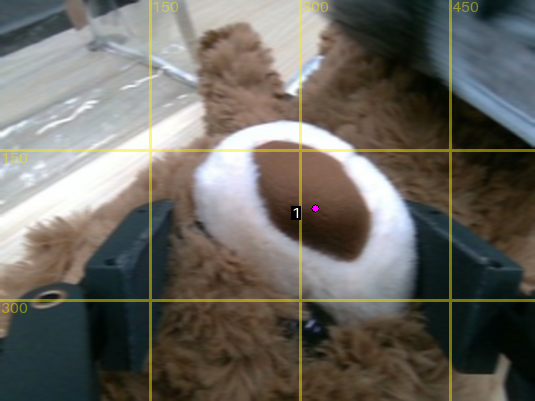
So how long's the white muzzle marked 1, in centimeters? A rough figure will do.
6 centimetres
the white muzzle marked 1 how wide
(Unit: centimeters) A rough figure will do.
4 centimetres
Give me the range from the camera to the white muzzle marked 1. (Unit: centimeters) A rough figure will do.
9 centimetres
